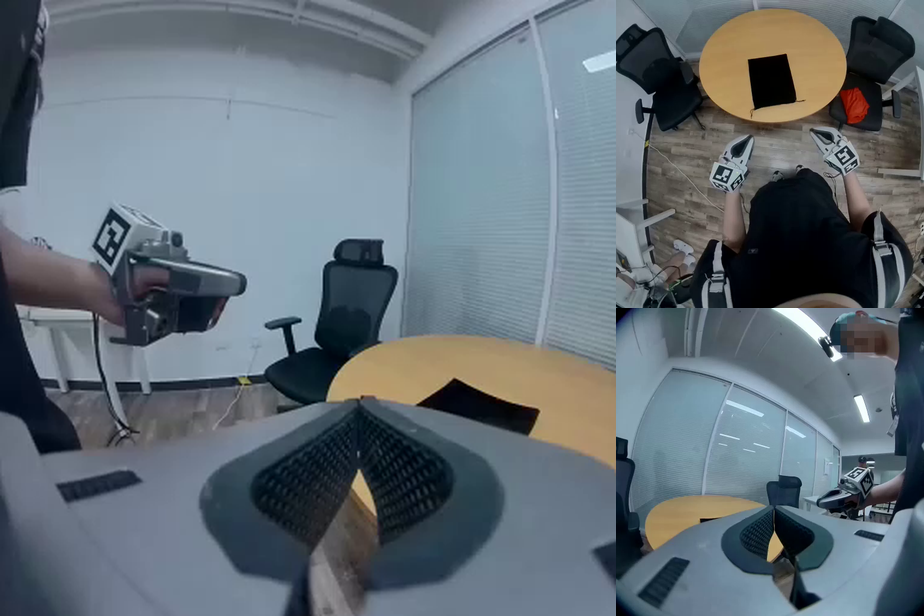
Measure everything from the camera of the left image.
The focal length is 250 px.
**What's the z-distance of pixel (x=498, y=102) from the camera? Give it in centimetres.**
Approx. 78.0 centimetres.

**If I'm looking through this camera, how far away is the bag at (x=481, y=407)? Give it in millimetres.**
Approx. 493 millimetres.

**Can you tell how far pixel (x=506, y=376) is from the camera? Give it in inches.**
Approx. 24.4 inches.

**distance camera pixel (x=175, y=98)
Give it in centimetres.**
Approx. 137.5 centimetres.

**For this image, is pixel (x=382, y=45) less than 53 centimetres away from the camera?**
No.

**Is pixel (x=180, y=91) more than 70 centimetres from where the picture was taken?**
Yes.

